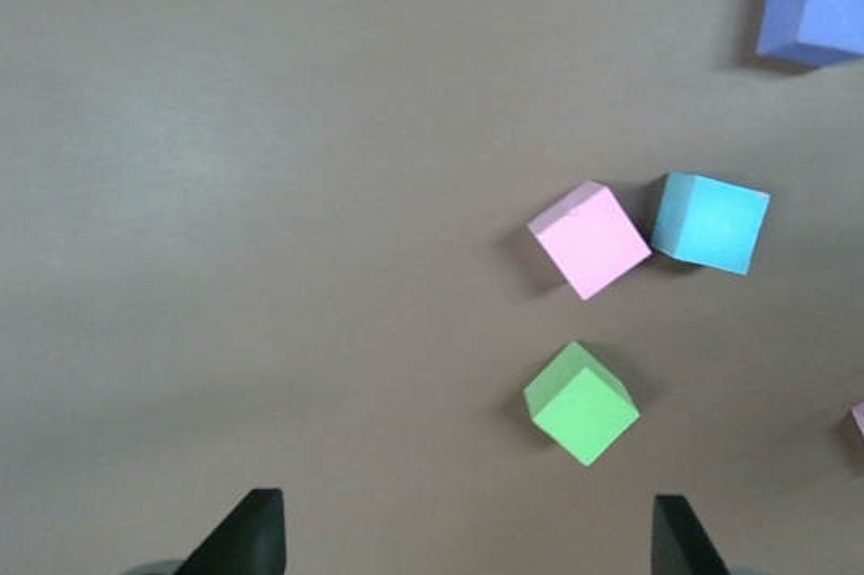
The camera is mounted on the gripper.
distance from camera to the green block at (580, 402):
472mm
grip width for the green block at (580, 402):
81mm
